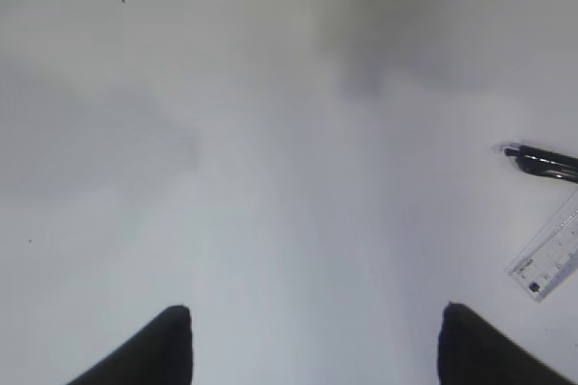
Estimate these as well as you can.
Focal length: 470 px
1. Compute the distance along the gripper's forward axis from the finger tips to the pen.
Approximately 18.2 centimetres.
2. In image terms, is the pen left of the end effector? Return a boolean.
False
